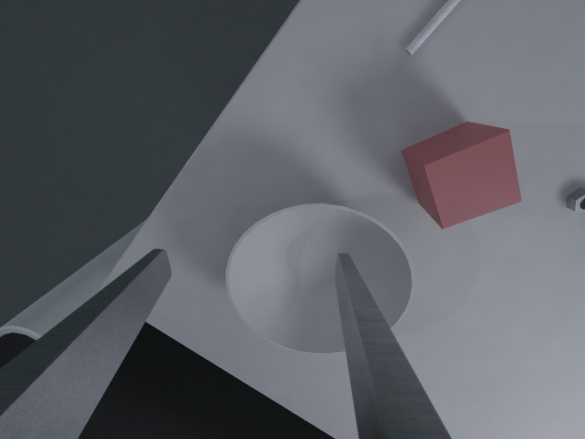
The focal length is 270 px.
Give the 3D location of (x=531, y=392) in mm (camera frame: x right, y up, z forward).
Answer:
(322, -233, 360)

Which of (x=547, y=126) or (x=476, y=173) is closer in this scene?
(x=476, y=173)

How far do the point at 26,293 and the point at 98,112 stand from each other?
1.283 metres

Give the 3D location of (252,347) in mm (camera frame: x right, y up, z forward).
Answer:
(-55, -177, 368)

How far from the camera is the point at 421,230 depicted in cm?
27.2

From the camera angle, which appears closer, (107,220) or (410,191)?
(410,191)

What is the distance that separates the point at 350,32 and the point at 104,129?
1.281 meters

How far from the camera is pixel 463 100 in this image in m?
0.219

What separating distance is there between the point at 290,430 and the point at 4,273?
1955mm

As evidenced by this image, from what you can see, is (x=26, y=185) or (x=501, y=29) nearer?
(x=501, y=29)

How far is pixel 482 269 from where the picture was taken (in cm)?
28.5

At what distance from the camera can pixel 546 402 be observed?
1.199ft

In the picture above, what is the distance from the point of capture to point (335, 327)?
0.294 m

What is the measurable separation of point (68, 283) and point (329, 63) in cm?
52.0

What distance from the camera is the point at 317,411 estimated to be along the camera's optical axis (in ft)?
1.368

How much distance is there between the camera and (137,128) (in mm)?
1125

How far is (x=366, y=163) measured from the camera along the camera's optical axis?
24.8 cm
